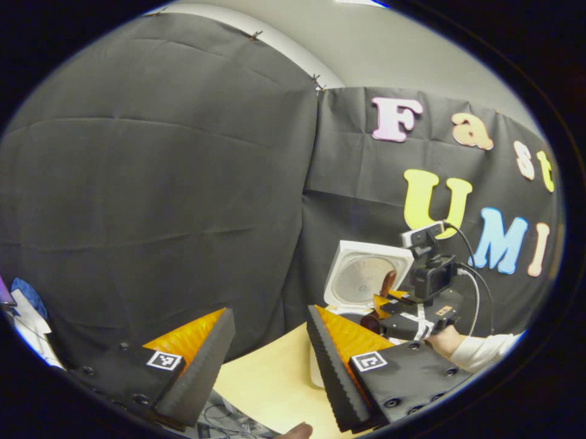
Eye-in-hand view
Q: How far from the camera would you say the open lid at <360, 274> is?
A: 564 mm
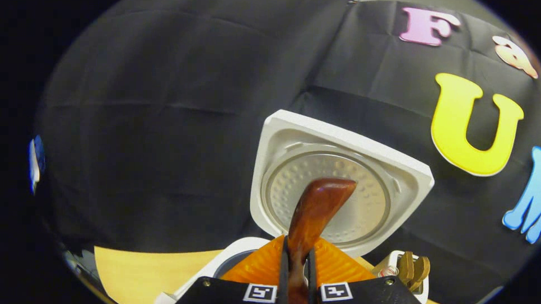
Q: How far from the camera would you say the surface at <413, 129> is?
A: 384 mm
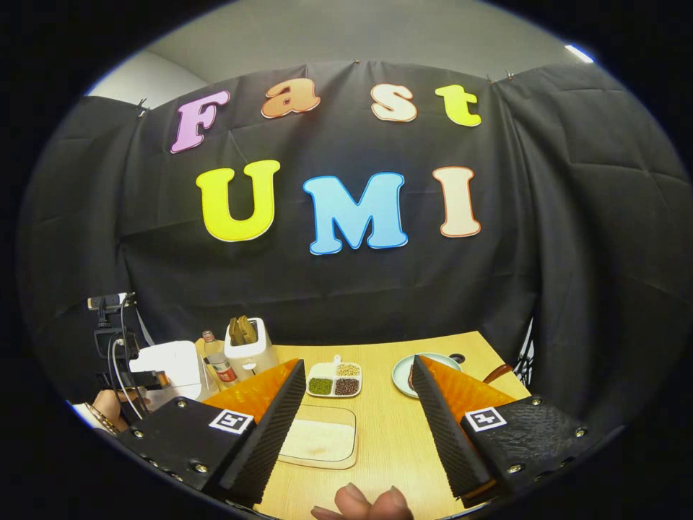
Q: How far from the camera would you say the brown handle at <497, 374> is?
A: 482 mm
